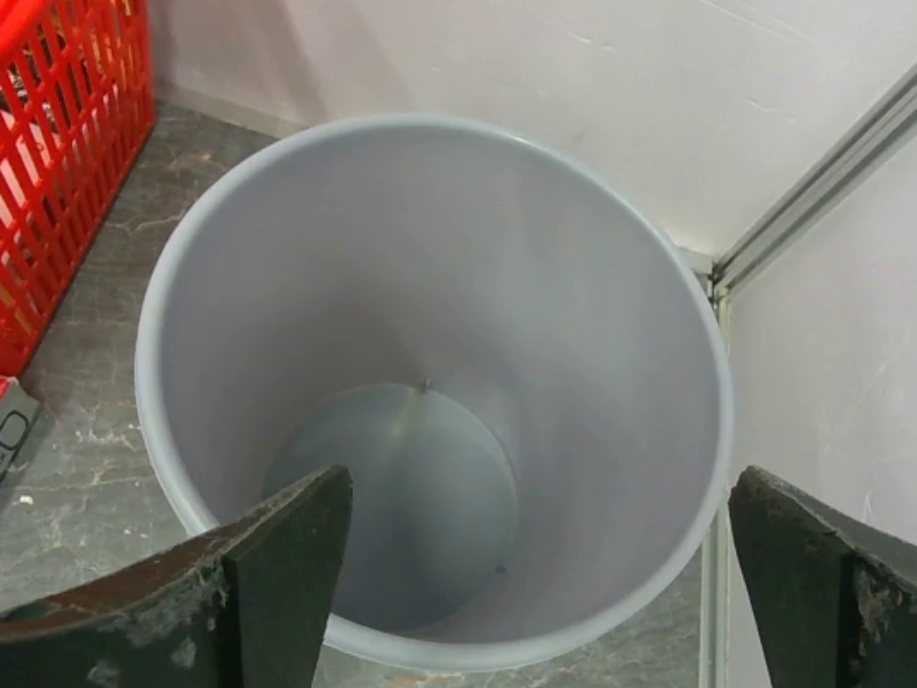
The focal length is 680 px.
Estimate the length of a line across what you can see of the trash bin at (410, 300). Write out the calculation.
True span ~ 23.8 cm
Opposite edges: (201, 199), (670, 580)
Apparent span = sqrt((670 - 201)**2 + (580 - 199)**2) = 604 px
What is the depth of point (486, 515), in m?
0.53
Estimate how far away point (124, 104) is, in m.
0.47
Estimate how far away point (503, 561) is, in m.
0.52
